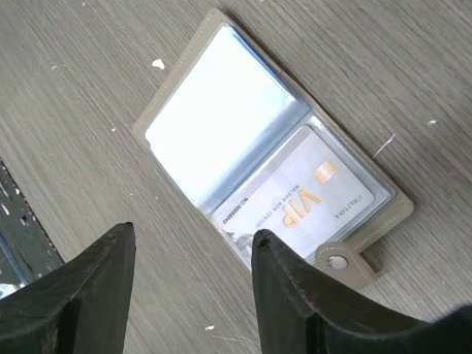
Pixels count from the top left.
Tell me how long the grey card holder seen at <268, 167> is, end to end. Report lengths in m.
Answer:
0.171m
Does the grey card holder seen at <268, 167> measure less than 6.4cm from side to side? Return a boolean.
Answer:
false
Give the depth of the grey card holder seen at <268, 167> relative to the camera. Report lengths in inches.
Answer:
10.1in
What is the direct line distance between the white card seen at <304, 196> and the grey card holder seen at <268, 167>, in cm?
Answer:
2.6cm
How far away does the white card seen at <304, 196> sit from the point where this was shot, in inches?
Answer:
9.7in
